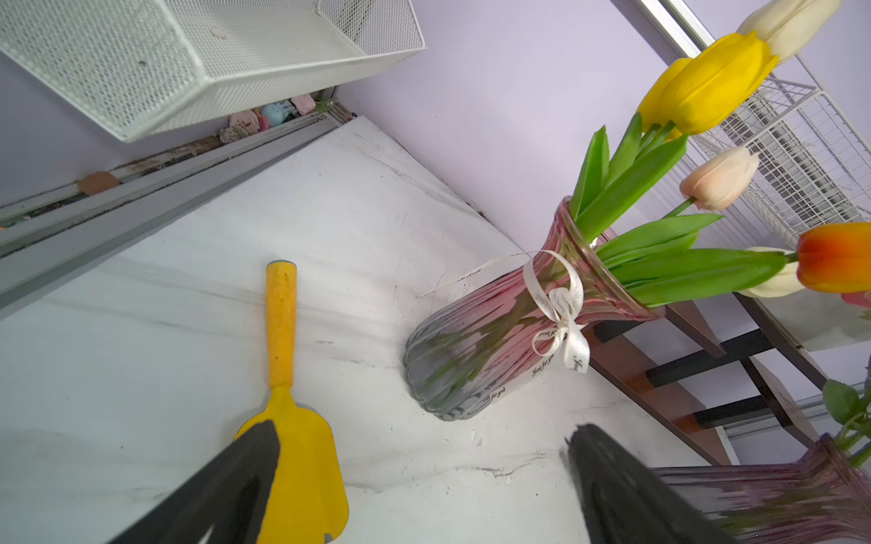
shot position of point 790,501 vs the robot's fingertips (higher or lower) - Lower
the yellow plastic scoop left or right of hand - Left
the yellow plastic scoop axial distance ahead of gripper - 5 cm
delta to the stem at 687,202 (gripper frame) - 20 cm right, 2 cm up and 17 cm forward
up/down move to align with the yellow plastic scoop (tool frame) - 13 cm down
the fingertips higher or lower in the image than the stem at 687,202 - Lower
